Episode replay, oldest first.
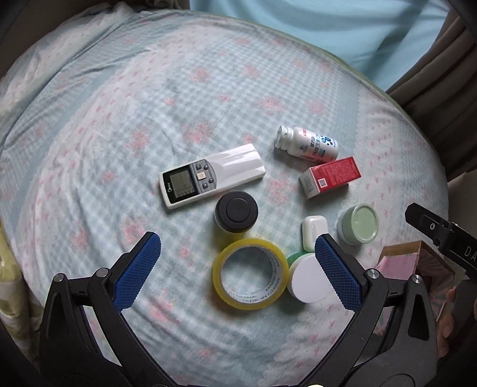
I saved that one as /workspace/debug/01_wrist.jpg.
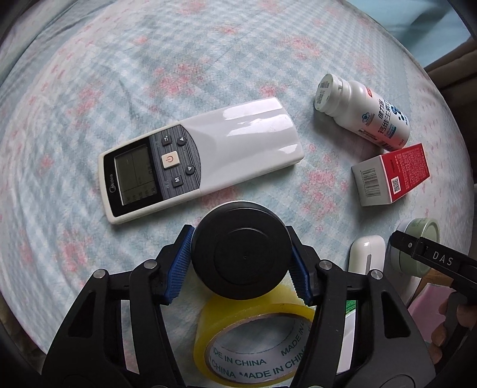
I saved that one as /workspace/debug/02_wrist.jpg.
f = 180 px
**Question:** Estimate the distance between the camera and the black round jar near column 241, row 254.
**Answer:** 3.2 inches

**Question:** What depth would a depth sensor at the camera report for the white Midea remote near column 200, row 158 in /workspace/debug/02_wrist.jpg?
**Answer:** 4.7 inches

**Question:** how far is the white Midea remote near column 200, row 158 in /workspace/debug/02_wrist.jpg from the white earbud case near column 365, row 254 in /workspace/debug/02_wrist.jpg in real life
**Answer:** 6.4 inches

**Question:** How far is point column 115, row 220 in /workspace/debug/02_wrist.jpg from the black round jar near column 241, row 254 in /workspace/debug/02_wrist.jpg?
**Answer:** 3.7 inches

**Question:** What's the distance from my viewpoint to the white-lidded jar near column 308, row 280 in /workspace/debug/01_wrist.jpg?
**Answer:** 7.8 inches

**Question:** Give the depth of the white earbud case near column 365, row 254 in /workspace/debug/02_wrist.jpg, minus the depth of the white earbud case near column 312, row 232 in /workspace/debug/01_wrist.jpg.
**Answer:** -5.0 inches

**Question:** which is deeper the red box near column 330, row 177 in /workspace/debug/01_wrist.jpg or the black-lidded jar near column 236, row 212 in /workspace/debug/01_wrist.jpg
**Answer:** The red box

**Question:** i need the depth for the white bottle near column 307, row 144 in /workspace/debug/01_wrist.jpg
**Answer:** 10.9 inches

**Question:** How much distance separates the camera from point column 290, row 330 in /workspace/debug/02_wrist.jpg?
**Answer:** 4.8 inches

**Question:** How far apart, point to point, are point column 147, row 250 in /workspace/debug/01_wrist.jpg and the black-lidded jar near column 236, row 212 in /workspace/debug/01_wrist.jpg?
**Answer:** 5.2 inches

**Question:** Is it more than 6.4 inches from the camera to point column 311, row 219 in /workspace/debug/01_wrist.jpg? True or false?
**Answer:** True

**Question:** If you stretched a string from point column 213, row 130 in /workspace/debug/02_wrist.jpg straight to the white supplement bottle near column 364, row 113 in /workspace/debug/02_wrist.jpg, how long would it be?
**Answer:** 5.0 inches

